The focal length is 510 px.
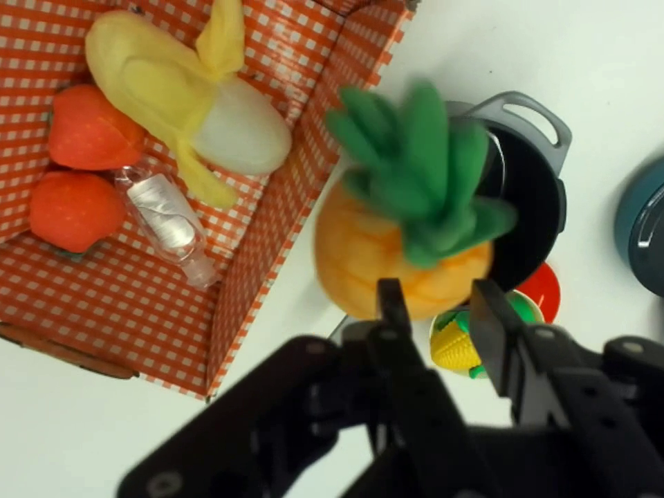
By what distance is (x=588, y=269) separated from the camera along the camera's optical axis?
0.39 m

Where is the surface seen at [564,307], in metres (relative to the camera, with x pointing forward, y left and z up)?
(0.404, -0.186, -0.047)

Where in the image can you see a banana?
(151,76)

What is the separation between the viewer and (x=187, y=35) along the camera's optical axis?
1.026ft

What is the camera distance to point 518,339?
0.13 meters

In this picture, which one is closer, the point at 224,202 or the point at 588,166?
the point at 224,202

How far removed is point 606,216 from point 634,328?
110mm

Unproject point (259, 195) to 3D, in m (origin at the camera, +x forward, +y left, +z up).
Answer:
(0.360, 0.052, 0.038)

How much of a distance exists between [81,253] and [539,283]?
1.060ft

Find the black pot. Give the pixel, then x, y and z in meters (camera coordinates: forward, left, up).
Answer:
(527, 200), at (0.291, -0.112, 0.028)

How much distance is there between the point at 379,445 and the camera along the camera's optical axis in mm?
107

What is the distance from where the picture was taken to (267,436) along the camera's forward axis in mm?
97

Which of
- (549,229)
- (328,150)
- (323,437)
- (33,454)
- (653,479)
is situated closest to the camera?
(653,479)

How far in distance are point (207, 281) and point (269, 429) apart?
0.894 feet

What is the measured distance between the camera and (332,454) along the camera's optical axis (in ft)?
1.56

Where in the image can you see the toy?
(371, 256)

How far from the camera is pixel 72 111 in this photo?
0.954 ft

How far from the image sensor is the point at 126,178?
342 mm

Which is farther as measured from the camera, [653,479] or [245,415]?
[245,415]

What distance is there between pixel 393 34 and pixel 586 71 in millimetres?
169
